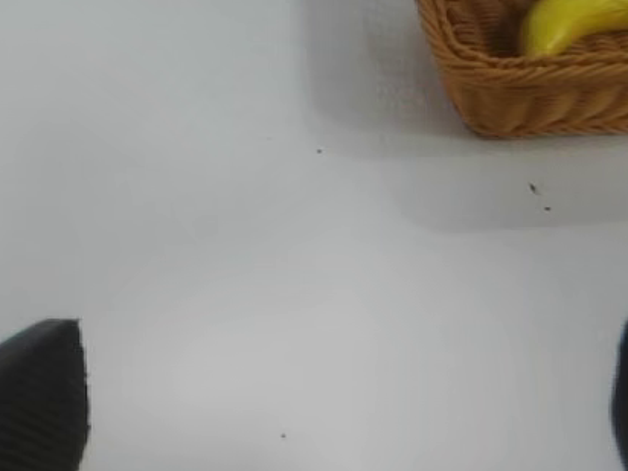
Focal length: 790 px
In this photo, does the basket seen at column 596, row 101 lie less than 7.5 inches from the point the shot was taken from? no
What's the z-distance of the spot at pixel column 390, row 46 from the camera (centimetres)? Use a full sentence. In camera coordinates, the spot at pixel column 390, row 46 has a depth of 53.2 centimetres.
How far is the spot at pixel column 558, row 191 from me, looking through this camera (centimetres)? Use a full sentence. In camera coordinates, the spot at pixel column 558, row 191 has a depth of 45.1 centimetres.
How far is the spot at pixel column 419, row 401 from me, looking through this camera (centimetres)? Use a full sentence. The estimated depth of the spot at pixel column 419, row 401 from the camera is 37.8 centimetres.
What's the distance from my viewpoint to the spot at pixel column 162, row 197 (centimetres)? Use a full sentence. The depth of the spot at pixel column 162, row 197 is 45.7 centimetres.
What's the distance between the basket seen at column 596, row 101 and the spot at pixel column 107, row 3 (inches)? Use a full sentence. The estimated distance from the spot at pixel column 107, row 3 to the basket seen at column 596, row 101 is 13.5 inches.
